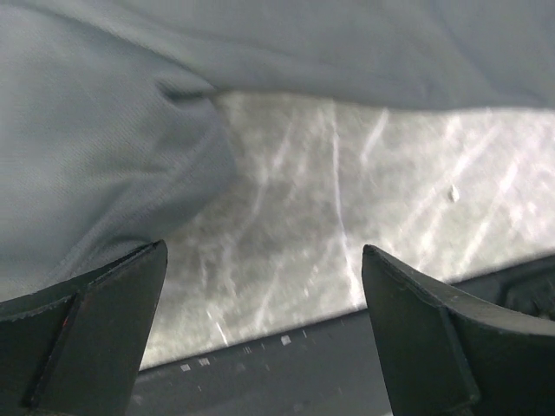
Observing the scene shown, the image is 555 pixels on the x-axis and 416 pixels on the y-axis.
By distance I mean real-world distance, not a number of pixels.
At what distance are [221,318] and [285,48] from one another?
148mm

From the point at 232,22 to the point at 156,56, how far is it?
3.6 cm

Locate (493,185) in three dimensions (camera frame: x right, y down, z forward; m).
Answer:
(0.156, -0.018, 0.240)

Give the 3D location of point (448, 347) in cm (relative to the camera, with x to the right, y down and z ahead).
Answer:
(3.8, 3.0, 7.3)

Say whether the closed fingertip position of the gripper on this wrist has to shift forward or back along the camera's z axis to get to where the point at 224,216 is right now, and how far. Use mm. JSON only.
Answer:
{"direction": "forward", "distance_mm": 25}

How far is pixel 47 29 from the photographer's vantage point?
0.124m

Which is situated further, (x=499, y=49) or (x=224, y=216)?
(x=499, y=49)

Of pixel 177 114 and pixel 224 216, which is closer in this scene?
pixel 177 114

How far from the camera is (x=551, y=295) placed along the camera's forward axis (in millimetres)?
304

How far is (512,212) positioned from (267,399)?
22.9cm

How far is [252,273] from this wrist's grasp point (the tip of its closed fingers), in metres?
0.048

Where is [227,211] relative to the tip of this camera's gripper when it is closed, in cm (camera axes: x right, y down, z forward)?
(-1.9, -1.7, 2.5)

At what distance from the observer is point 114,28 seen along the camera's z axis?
0.131m

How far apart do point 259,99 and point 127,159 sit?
6.5cm

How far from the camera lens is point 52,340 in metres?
0.075

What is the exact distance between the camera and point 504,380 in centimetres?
5.8

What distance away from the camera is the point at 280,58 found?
0.516ft

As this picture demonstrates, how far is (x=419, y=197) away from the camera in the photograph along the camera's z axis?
8.60 inches

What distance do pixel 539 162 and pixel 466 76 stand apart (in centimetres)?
10.8

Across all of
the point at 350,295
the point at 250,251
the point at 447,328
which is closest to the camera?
the point at 447,328

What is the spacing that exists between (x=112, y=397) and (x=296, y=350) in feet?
0.467

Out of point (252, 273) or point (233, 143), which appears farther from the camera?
point (252, 273)

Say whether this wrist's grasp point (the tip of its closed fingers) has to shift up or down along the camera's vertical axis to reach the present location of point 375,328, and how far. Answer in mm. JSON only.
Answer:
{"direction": "down", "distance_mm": 28}

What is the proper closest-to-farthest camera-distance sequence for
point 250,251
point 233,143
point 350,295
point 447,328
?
1. point 447,328
2. point 233,143
3. point 250,251
4. point 350,295

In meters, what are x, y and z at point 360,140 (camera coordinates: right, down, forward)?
(0.047, -0.038, 0.188)

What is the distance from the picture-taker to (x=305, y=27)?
15.6 centimetres

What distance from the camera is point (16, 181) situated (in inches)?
5.37
